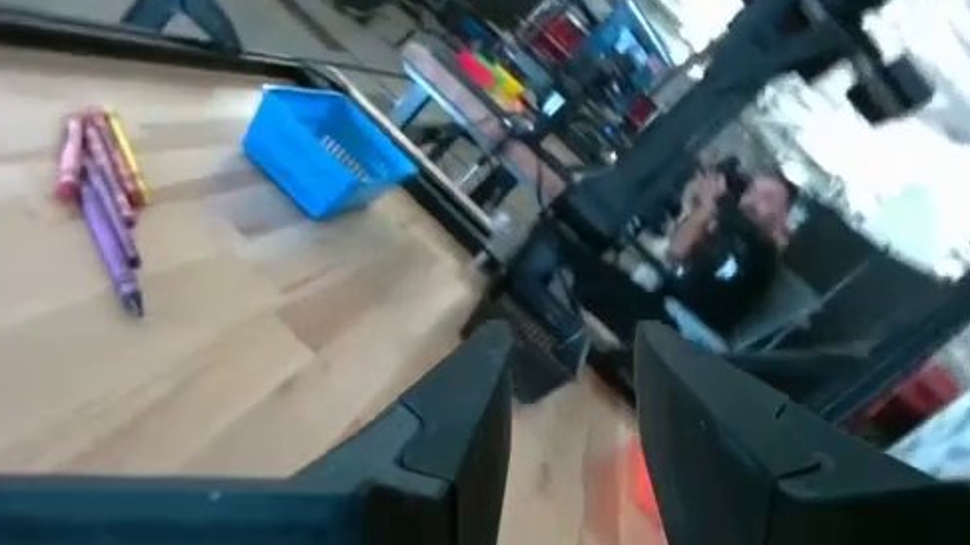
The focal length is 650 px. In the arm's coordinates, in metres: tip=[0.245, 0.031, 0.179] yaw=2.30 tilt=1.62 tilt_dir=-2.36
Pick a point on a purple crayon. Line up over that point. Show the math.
Purple crayon: pixel (94, 215)
Where the gripper would land: below the picture
Offset right in the picture ≈ -0.156 m
Offset up in the picture ≈ 0.238 m
Picture right, in the arm's axes = (cos(yaw), sin(yaw)) = (cos(2.30), sin(2.30)) = (-0.666, 0.746)
Picture up, in the arm's axes = (-sin(yaw), cos(yaw)) = (-0.746, -0.666)
Move = offset right · picture right + offset up · picture up = -0.156 · (-0.666, 0.746) + 0.238 · (-0.746, -0.666) = (-0.074, -0.275) m
Goal = tip + move = (0.245, 0.031) + (-0.074, -0.275) = (0.171, -0.244) m
Distance to move = √((-0.074)² + (-0.275)²) = 0.285 m
Lined up before moving (within 0.02 m)? 0.285 ≥ 0.02, so no
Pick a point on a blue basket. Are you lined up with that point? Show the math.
Blue basket: pixel (315, 146)
Where the gripper would land: below the picture
Offset right in the picture ≈ -0.116 m
Offset up in the picture ≈ 0.411 m
Picture right, in the arm's axes = (cos(yaw), sin(yaw)) = (cos(2.30), sin(2.30)) = (-0.666, 0.746)
Picture up, in the arm's axes = (-sin(yaw), cos(yaw)) = (-0.746, -0.666)
Move = offset right · picture right + offset up · picture up = -0.116 · (-0.666, 0.746) + 0.411 · (-0.746, -0.666) = (-0.229, -0.360) m
Goal = tip + move = (0.245, 0.031) + (-0.229, -0.360) = (0.016, -0.329) m
Distance to move = √((-0.229)² + (-0.360)²) = 0.427 m
Lined up (within 0.02 m)? 0.427 ≥ 0.02, so no
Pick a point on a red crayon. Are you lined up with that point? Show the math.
Red crayon: pixel (72, 146)
Where the gripper would land: below the picture
Offset right in the picture ≈ -0.202 m
Offset up in the picture ≈ 0.274 m
Picture right, in the arm's axes = (cos(yaw), sin(yaw)) = (cos(2.30), sin(2.30)) = (-0.666, 0.746)
Picture up, in the arm's axes = (-sin(yaw), cos(yaw)) = (-0.746, -0.666)
Move = offset right · picture right + offset up · picture up = -0.202 · (-0.666, 0.746) + 0.274 · (-0.746, -0.666) = (-0.070, -0.333) m
Goal = tip + move = (0.245, 0.031) + (-0.070, -0.333) = (0.175, -0.302) m
Distance to move = √((-0.070)² + (-0.333)²) = 0.340 m
Lined up (within 0.02 m)? 0.340 ≥ 0.02, so no
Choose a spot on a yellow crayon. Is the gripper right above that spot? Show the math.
Yellow crayon: pixel (112, 116)
Where the gripper would land: below the picture
Offset right in the picture ≈ -0.219 m
Offset up in the picture ≈ 0.335 m
Picture right, in the arm's axes = (cos(yaw), sin(yaw)) = (cos(2.30), sin(2.30)) = (-0.666, 0.746)
Picture up, in the arm's axes = (-sin(yaw), cos(yaw)) = (-0.746, -0.666)
Move = offset right · picture right + offset up · picture up = -0.219 · (-0.666, 0.746) + 0.335 · (-0.746, -0.666) = (-0.104, -0.386) m
Goal = tip + move = (0.245, 0.031) + (-0.104, -0.386) = (0.141, -0.355) m
Distance to move = √((-0.104)² + (-0.386)²) = 0.400 m
Lined up (within 0.02 m)? 0.400 ≥ 0.02, so no
